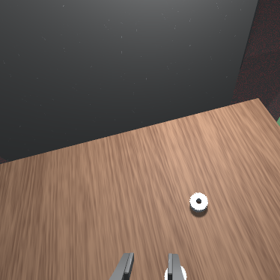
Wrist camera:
The z-distance from the camera to the gear at column 201, row 200 is 15.2 inches.
Pixel column 41, row 186 and pixel column 162, row 187 differ in depth, and the closer of them is pixel column 162, row 187.
Measured from the camera, pixel column 62, row 103 is 25.1 inches away.
The estimated distance from the gear at column 201, row 200 to pixel column 211, row 28 is 17.6 inches.
